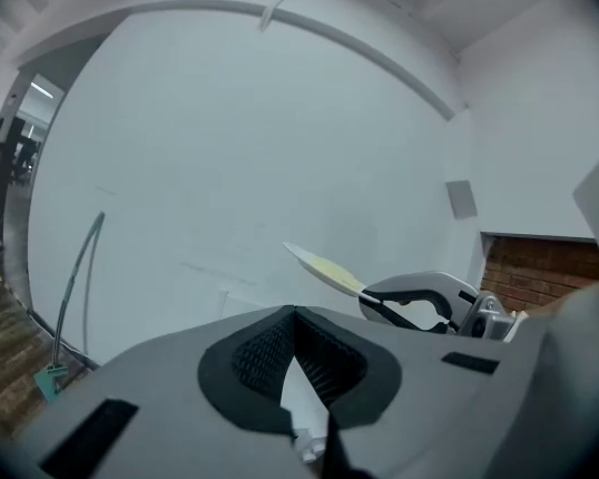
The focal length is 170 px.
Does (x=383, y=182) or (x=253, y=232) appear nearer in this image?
(x=253, y=232)

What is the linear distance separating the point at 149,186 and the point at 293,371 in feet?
2.522

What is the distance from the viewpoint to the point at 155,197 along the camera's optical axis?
44.0 centimetres

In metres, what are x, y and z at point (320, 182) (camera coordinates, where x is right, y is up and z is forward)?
(0.073, 0.200, 0.563)

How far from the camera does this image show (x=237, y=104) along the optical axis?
0.461 m

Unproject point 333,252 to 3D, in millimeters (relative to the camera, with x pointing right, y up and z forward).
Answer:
(123, -47, 605)

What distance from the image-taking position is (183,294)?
0.499 m

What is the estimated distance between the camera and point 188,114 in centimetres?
42.5

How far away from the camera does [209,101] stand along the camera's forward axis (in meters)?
0.435

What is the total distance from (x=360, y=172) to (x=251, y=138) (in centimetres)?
41.8

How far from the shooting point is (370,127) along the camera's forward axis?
1.923 ft

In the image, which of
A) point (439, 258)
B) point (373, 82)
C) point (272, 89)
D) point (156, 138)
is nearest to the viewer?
point (156, 138)

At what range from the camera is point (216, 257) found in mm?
514

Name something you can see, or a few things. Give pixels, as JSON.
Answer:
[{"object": "plate", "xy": [323, 270]}]

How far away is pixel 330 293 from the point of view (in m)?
0.620

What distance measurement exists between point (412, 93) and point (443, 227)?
2.501ft

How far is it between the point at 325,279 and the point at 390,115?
835 mm

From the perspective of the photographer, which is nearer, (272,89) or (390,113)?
(272,89)
